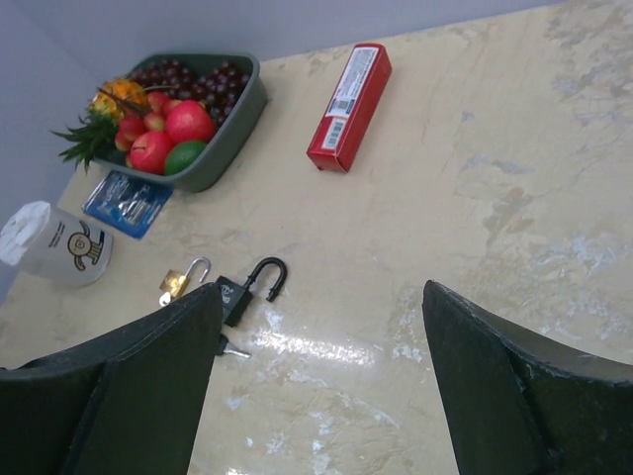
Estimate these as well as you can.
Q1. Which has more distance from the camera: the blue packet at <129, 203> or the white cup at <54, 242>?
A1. blue packet

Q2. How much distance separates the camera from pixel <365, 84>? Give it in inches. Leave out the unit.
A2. 20.3

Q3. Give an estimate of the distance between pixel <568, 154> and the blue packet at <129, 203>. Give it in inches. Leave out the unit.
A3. 25.3

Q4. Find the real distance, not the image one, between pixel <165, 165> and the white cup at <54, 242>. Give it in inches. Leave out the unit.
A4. 7.5

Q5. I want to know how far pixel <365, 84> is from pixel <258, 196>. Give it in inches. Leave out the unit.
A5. 8.3

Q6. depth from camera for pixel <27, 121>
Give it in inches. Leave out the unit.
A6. 29.3

